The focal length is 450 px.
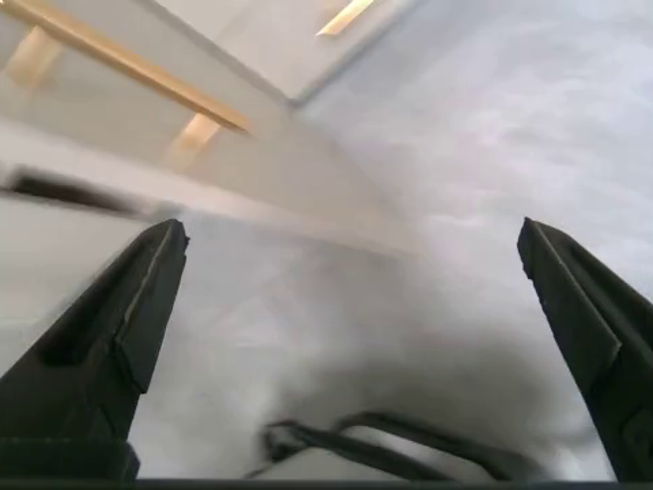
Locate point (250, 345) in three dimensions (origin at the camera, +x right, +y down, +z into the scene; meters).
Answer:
(-0.165, 0.220, 0.968)

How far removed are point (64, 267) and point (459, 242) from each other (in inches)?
29.89

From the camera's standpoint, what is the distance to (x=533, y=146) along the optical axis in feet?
2.37

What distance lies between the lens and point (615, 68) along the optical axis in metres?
0.68

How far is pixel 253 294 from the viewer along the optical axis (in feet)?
3.21

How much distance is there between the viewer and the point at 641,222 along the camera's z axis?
649mm

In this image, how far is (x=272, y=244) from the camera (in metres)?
0.97

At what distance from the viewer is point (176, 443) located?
104.0 centimetres

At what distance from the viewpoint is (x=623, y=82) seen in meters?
0.67

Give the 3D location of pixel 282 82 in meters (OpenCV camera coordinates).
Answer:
(-0.071, -0.261, 0.709)

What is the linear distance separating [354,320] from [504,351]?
271 millimetres

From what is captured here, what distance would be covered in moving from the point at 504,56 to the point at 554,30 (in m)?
0.08

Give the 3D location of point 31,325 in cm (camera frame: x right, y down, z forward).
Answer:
(-67.9, 18.7, 100.5)

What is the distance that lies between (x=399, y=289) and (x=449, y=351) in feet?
0.46

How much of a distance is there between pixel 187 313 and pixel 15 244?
41.1cm

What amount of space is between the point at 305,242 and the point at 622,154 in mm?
568

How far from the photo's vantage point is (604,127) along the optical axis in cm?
67.7

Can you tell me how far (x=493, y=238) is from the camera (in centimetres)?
74.5

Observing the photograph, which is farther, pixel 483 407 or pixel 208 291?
pixel 208 291
